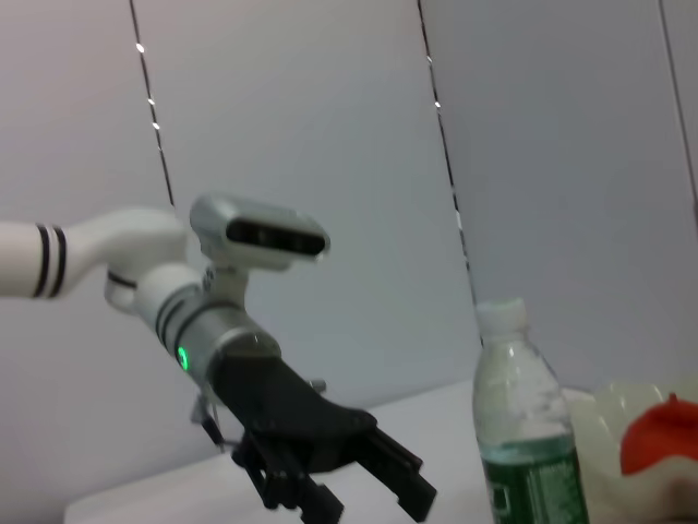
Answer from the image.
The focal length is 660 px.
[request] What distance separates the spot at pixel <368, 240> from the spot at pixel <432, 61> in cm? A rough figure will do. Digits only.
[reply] 28
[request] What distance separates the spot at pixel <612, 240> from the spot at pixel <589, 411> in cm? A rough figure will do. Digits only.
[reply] 21
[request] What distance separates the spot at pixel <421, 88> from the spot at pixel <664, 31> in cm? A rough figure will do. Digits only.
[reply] 40
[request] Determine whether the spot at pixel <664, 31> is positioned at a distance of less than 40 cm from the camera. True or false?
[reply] False.
